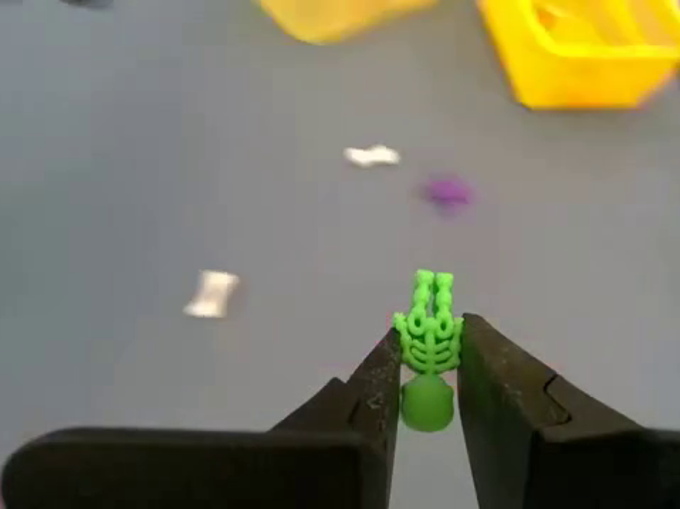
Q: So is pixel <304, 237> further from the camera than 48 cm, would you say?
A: no
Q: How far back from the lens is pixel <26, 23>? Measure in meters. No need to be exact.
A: 0.33 m
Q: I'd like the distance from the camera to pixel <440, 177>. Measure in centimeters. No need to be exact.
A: 28 cm
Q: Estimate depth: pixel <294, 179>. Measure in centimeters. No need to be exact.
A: 28 cm
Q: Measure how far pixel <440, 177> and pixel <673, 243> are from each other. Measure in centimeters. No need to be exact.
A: 15 cm
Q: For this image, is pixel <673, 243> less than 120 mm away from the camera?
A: no
